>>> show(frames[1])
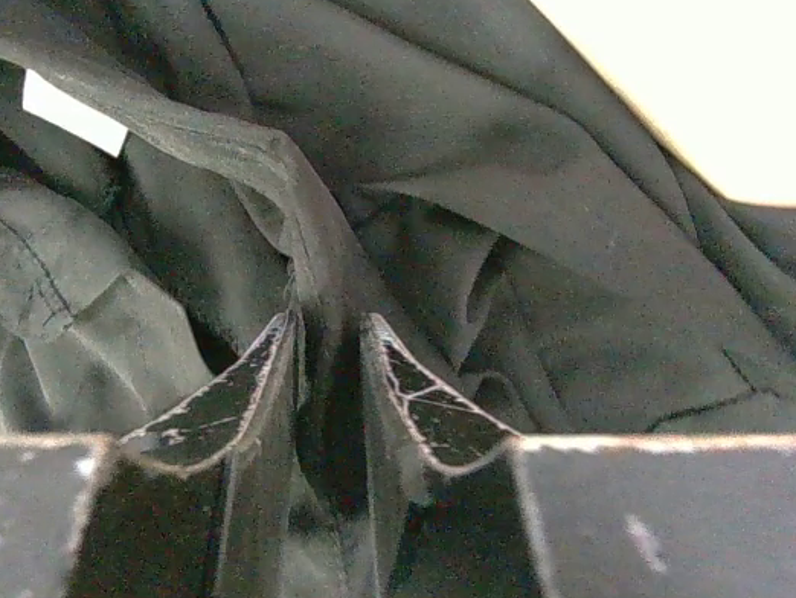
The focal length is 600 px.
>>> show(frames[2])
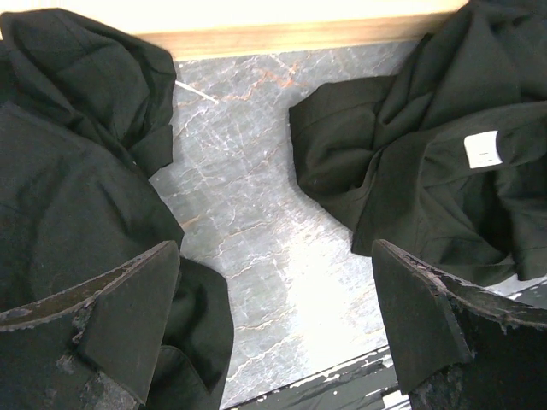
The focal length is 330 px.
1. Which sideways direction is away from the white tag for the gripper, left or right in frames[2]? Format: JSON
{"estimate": "left"}
